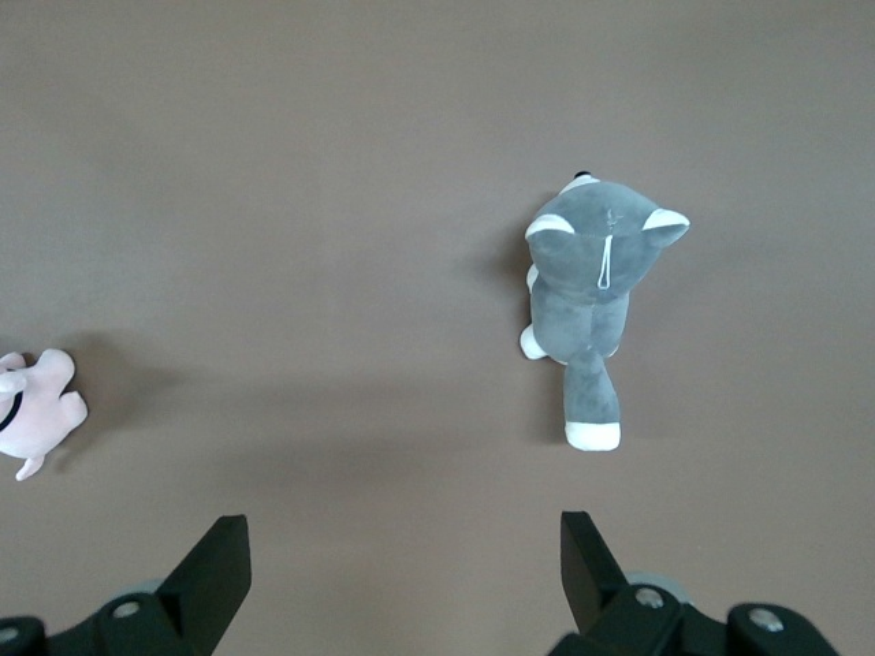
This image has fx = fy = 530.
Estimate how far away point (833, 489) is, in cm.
62.5
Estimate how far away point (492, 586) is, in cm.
63.6
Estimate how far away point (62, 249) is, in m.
0.615
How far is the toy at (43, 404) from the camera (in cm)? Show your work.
Real span: about 12.7 cm
Opposite edges: (43, 351), (43, 462)
Apparent span = 462 - 351 = 111 px
Depth = focal length * real span / apparent span = 530 * 12.7 / 111 = 60.6 cm
